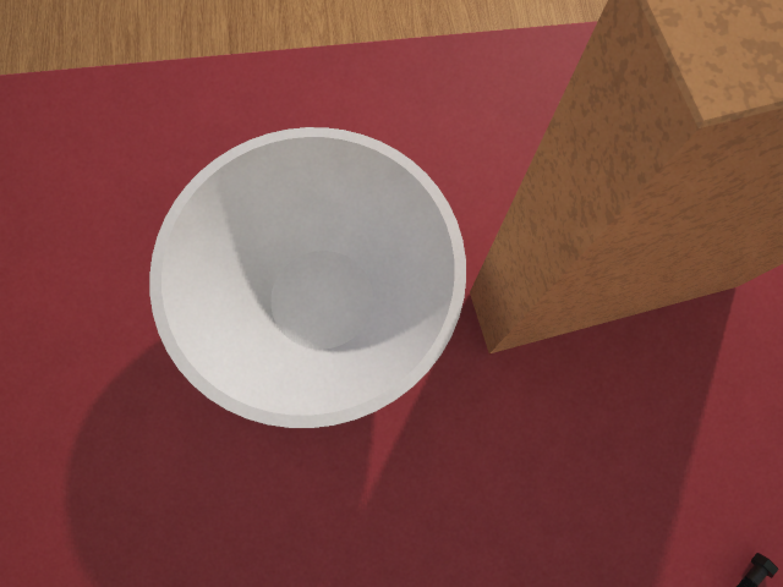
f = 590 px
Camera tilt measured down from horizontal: 74 degrees
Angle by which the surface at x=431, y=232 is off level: 59 degrees
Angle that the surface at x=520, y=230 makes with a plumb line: 0 degrees
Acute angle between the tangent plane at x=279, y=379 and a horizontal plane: 54 degrees
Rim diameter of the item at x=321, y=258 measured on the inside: 12.0 cm
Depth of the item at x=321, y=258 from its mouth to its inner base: 5.0 cm
